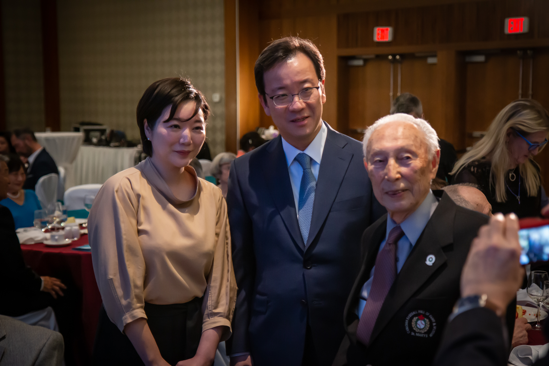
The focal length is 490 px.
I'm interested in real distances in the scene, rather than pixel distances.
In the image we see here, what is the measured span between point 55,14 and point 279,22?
566 centimetres

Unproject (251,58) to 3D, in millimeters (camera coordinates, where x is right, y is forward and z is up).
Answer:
(-385, 8273, 2094)

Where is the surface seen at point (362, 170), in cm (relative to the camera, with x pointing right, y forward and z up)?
(29, 166, 4)

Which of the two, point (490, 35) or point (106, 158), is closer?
point (490, 35)

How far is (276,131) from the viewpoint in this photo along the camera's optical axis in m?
7.53

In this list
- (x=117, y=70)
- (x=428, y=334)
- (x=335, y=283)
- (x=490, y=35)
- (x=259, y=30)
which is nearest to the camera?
(x=428, y=334)

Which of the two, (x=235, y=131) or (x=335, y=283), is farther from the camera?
(x=235, y=131)

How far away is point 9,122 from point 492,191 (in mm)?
10308

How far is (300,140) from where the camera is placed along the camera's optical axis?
1.68 meters

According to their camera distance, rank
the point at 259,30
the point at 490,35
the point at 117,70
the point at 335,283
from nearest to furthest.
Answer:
the point at 335,283
the point at 490,35
the point at 259,30
the point at 117,70

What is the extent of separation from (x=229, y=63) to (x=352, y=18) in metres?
2.15

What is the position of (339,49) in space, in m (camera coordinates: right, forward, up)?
(0.98, 7.39, 2.00)

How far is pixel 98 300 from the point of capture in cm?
305

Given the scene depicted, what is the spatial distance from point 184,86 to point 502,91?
594 cm

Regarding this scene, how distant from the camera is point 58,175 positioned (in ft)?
21.0

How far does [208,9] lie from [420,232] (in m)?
8.26

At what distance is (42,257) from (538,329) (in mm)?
2881

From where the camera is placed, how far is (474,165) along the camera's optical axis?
2742 mm

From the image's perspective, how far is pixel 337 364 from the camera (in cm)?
142

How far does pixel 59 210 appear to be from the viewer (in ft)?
12.7

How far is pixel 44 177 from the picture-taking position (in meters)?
5.54

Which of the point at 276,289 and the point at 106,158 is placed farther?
the point at 106,158

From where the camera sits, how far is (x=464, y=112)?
6.82 m
